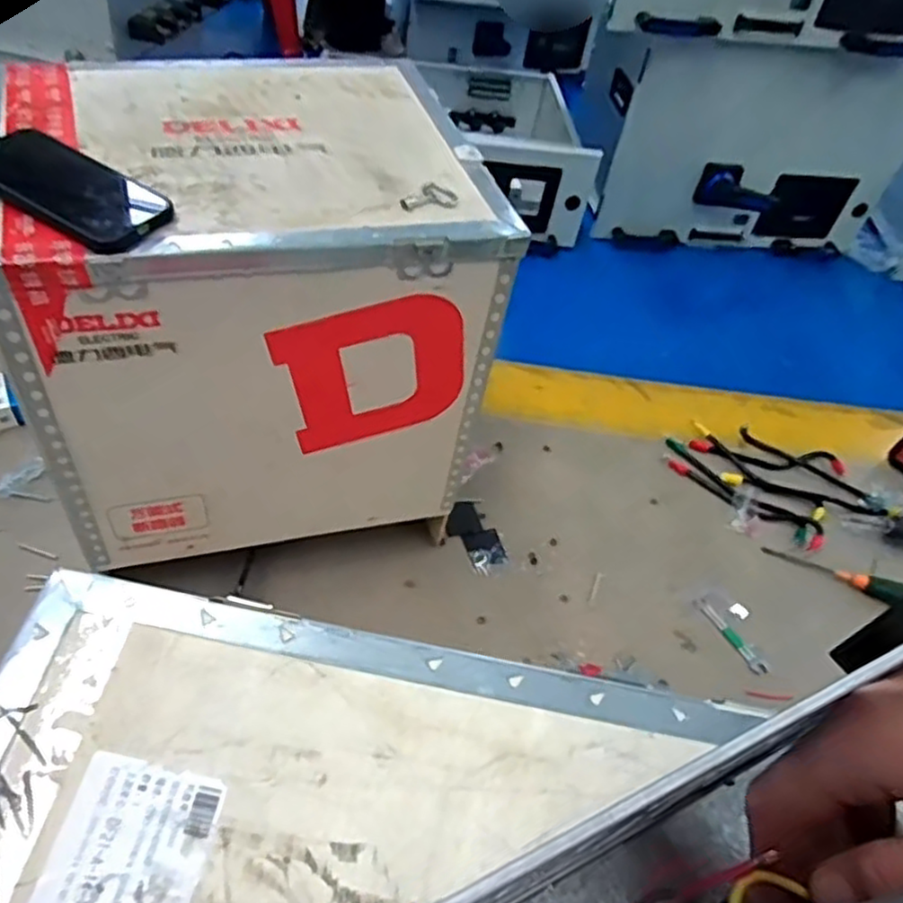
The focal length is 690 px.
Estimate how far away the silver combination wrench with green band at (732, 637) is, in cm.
91.1
